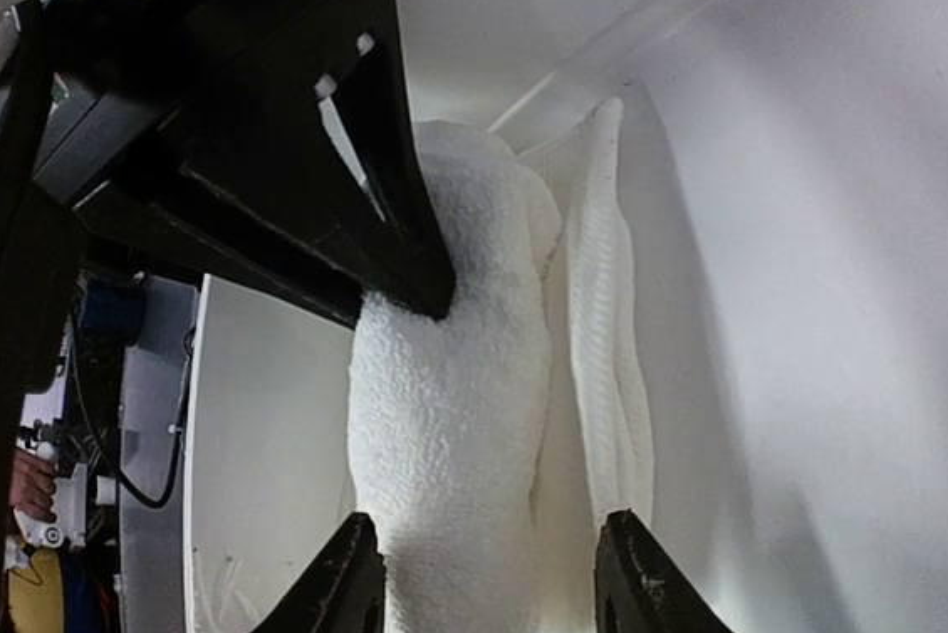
> lateral offset of the white towel near (448, 397) from the gripper fingers? (Unit: m)
0.008 m to the left.
> Seen from my wrist camera, is the white towel near (448, 397) above or below my line, and how far? (Unit: m)
0.010 m up.
> Advance the TCP 0.01 m along its approach direction: would it remain short of the white towel near (448, 397)? Yes or no?
Yes.
